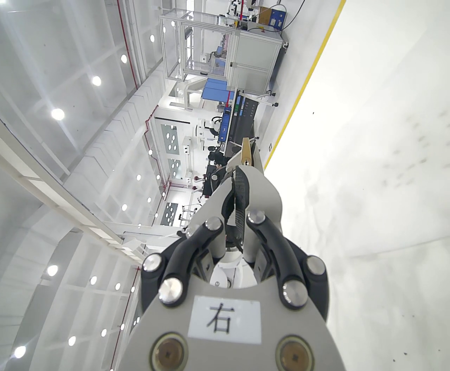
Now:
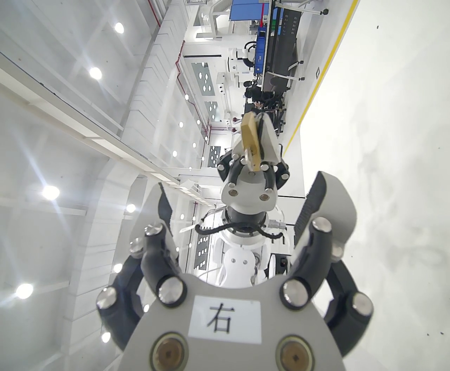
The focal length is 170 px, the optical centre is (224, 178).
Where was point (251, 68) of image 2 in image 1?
[216, 136]
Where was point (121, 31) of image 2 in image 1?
[98, 84]
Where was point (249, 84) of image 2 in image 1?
[213, 148]
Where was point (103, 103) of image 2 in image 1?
[56, 143]
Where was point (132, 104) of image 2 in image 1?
[88, 150]
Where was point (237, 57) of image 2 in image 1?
[205, 126]
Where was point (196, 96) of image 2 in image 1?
[160, 153]
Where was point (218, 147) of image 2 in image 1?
[175, 204]
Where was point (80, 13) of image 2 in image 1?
[60, 59]
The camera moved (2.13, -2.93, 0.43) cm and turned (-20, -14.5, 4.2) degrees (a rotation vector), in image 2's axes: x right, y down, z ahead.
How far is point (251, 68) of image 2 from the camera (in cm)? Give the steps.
Same point in image 1: (216, 136)
Lens distortion: small
With the camera's turn undone = (216, 136) rotated by (20, 14.5, -4.2) degrees = (256, 61)
Shift in y = 61 − 68 = -7 px, too small to triangulate
Depth by eye ≈ 360.2 cm
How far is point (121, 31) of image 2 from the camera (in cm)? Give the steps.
Same point in image 1: (98, 84)
Lens distortion: too large to triangulate
Depth by eye ≈ 323.1 cm
